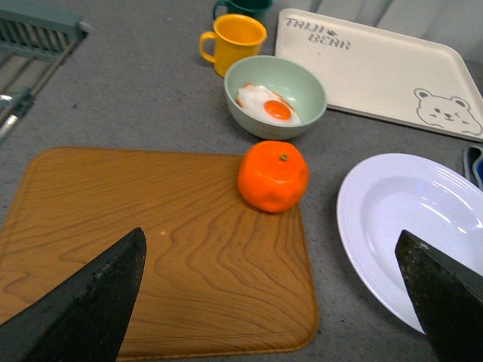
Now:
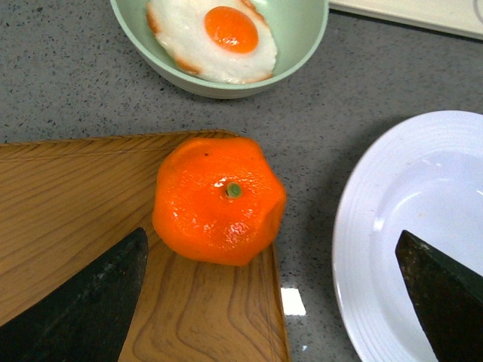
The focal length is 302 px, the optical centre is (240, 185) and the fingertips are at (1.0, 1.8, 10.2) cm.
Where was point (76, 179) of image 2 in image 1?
[192, 169]
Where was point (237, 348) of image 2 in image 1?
[279, 269]
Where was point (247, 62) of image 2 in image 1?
[286, 122]
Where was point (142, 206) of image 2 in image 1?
[226, 185]
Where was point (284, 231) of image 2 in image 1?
[307, 215]
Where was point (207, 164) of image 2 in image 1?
[271, 148]
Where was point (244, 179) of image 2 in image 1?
[289, 155]
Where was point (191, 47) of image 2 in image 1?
[257, 114]
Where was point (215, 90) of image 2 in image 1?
[270, 127]
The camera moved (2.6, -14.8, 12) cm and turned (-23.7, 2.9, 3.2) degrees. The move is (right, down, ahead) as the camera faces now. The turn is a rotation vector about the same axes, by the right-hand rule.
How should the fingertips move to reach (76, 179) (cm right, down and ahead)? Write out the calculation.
In image 1: (192, 169)
Lens distortion: small
Without the rotation = (192, 169) rotated by (23.7, -2.9, -3.2) degrees = (165, 36)
Parallax in y = 36 − 179 = -143 px
Pixels from centre = 36 − 185 = -149 px
Depth = (focal length × move down − pixels from centre × move ahead) / parallax = (302 × (-14.8) − (-149) × 12) / (-143) = (-4469.6 − (-1788)) / (-143) = -2681.6 / (-143) = 18.8 cm
Right of the camera = (x − centre x) × depth / focal length = (76 − 240) × 18.8 / 302 = -10.2 cm
Down from the camera = (y − centre y) × depth / focal length = (179 − 185) × 18.8 / 302 = -0.4 cm
Offset = (right, down, depth) − fingertips = (-10.2, -0.4, 18.8) − (1.0, 1.8, 10.2) = (-11.2, -2.2, 8.6) cm
Is that point where the fingertips would close? no
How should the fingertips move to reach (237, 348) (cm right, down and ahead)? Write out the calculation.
In image 1: (279, 269)
Lens distortion: small
Without the rotation = (279, 269) rotated by (23.7, -2.9, -3.2) degrees = (264, 140)
Parallax in y = 140 − 348 = -208 px
Pixels from centre = 140 − 185 = -45 px
Depth = (focal length × move down − pixels from centre × move ahead) / parallax = (302 × (-14.8) − (-45) × 12) / (-208) = (-4469.6 − (-540)) / (-208) = -3929.6 / (-208) = 18.9 cm
Right of the camera = (x − centre x) × depth / focal length = (237 − 240) × 18.9 / 302 = -0.2 cm
Down from the camera = (y − centre y) × depth / focal length = (348 − 185) × 18.9 / 302 = 10.2 cm
Offset = (right, down, depth) − fingertips = (-0.2, 10.2, 18.9) − (1.0, 1.8, 10.2) = (-1.2, 8.4, 8.7) cm
Is that point where the fingertips would close? no
